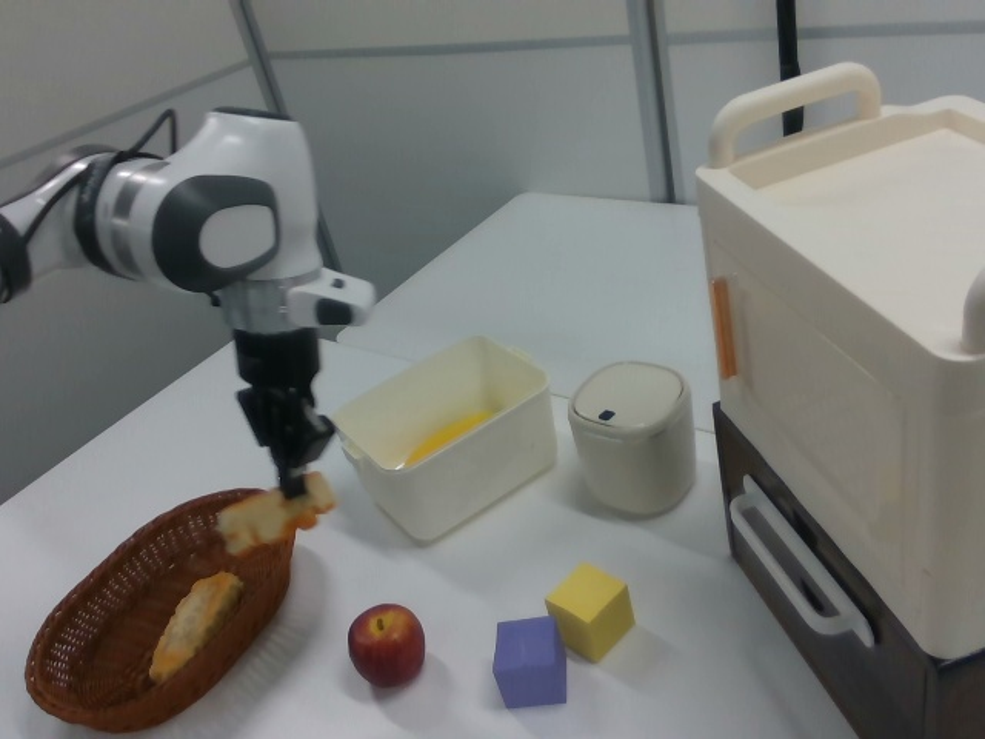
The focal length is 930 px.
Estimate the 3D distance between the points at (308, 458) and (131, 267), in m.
0.245
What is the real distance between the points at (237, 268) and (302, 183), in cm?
9.8
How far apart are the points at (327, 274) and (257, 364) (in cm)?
9.9
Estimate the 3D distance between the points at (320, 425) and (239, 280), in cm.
14.7
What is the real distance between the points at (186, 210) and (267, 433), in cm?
26.3
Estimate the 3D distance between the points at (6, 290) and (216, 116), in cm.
20.6
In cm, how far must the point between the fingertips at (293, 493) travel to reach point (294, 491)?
2.0
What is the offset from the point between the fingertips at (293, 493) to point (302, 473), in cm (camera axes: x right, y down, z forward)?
1.3, -2.2, -1.9
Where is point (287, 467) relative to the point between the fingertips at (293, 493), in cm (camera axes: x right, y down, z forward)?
0.0, -2.8, -2.5
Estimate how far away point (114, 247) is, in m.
0.708
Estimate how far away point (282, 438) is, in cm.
85.9
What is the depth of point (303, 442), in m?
0.839
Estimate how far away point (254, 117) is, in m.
0.737
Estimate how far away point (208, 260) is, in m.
0.697
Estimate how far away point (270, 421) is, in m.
0.873
